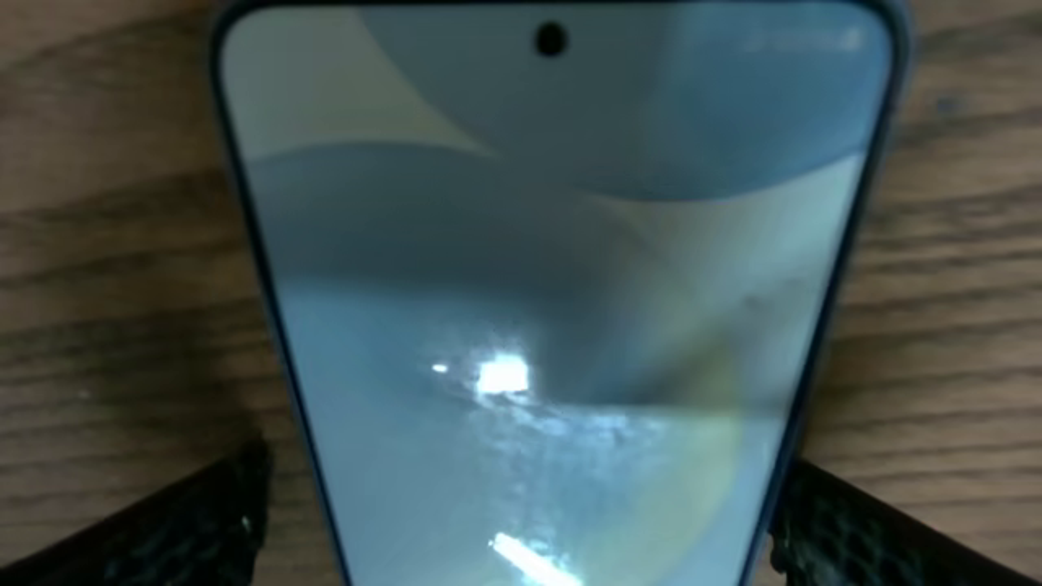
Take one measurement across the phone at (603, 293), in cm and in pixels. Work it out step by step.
Actual size ≈ 7.8 cm
Edges: (264, 293), (834, 293)
Size in pixels = 834 - 264 = 570 px
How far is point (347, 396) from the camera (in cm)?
7.8
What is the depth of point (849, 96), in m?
0.058
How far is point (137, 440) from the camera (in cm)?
9.3
